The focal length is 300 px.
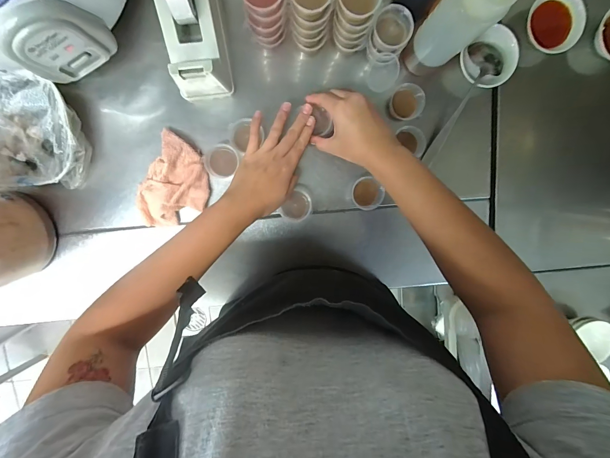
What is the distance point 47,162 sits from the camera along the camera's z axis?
41.7 cm

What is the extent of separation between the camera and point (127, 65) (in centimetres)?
44.1

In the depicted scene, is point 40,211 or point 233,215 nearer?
point 233,215

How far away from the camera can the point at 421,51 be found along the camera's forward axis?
0.420 meters

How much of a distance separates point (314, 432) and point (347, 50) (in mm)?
481

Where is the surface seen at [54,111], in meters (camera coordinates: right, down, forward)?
(-0.341, -0.160, 0.404)

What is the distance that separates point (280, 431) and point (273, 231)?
34.2 centimetres

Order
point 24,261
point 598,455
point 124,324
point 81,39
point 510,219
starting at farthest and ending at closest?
point 510,219 > point 24,261 > point 81,39 > point 124,324 > point 598,455

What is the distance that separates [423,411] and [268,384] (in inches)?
3.89

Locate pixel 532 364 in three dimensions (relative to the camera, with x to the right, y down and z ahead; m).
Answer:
(0.197, 0.117, 0.256)

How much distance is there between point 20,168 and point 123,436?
438mm

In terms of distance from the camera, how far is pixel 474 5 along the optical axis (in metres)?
0.306

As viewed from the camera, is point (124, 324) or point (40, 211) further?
point (40, 211)

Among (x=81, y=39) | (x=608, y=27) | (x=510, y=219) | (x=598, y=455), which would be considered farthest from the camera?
(x=510, y=219)

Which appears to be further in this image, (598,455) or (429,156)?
(429,156)

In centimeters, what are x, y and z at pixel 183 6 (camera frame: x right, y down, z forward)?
(-14.4, -26.5, 35.3)

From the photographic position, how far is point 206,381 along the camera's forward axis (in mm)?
195

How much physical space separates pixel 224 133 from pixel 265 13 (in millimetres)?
175

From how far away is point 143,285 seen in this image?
337mm

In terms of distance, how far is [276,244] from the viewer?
0.501 m

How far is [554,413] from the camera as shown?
20.7 cm

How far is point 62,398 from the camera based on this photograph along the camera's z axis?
9.16 inches

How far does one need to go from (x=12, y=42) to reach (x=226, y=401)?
0.407 metres
